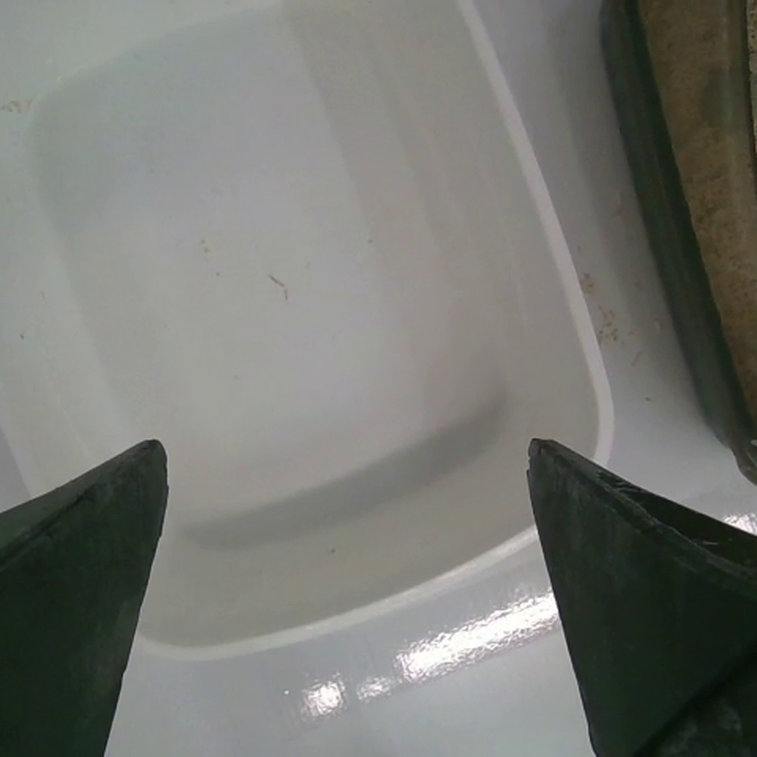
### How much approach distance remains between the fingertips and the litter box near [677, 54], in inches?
Approx. 9.0in.

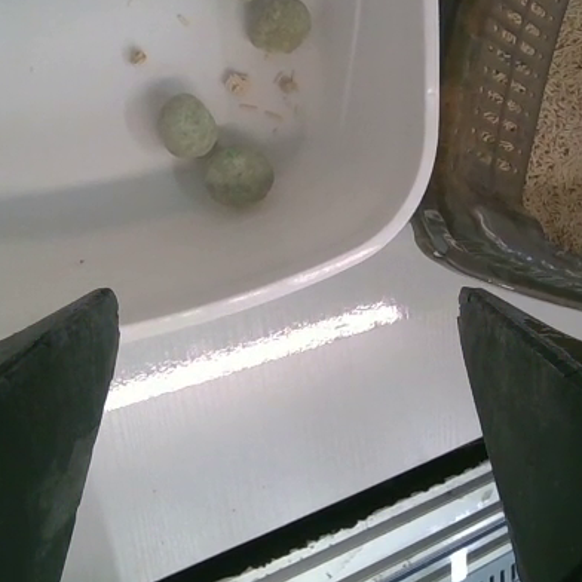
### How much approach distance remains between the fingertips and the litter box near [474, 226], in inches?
Approx. 4.0in.

